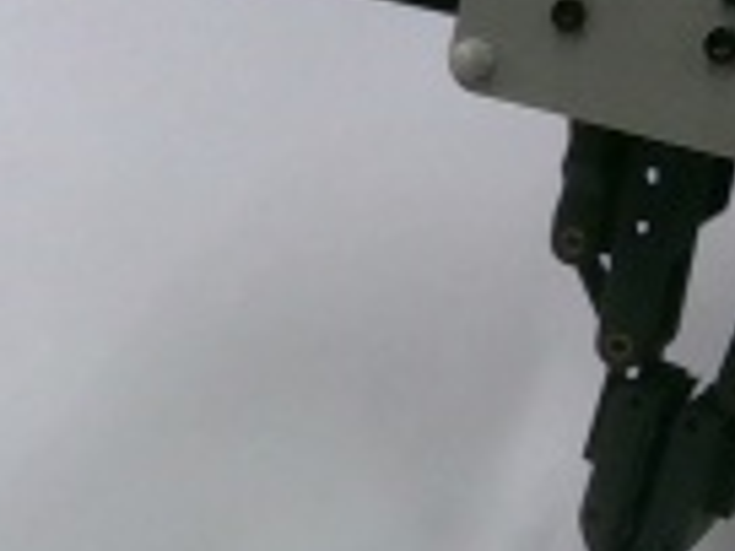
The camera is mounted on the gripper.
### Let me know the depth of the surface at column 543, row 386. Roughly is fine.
Roughly 14 in.

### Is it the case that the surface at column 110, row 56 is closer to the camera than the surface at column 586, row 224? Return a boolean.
False

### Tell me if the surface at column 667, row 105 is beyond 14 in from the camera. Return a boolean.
False

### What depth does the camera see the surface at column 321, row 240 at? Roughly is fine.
Roughly 16 in.

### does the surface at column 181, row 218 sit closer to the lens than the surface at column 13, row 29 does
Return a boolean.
True

